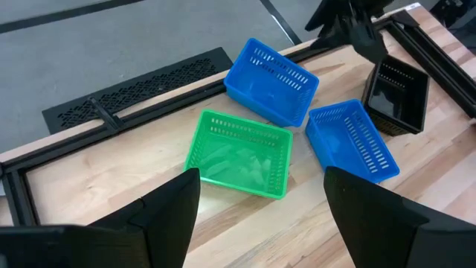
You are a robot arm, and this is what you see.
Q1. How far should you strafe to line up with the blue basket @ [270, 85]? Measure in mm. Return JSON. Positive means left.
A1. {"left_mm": -50}

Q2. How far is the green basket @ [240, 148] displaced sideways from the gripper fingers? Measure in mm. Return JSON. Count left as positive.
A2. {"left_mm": 11}

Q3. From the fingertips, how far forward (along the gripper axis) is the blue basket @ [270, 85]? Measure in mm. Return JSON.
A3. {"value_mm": 410}

